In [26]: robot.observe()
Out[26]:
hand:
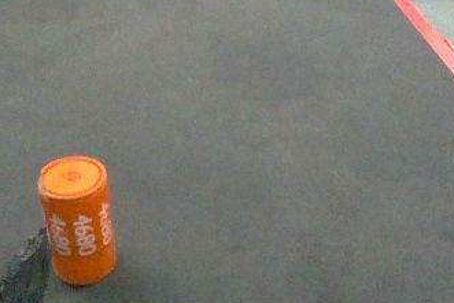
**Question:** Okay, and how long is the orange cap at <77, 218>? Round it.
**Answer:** 9 cm

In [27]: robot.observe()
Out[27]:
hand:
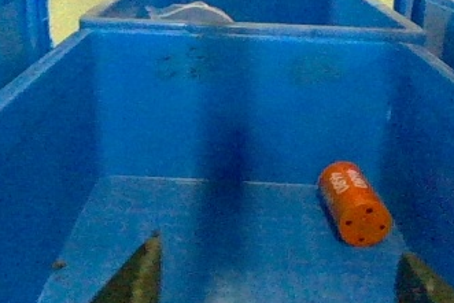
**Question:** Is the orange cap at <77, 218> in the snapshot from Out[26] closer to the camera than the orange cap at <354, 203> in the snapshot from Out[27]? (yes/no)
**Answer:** yes

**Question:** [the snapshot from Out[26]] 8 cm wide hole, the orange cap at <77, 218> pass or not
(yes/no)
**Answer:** yes

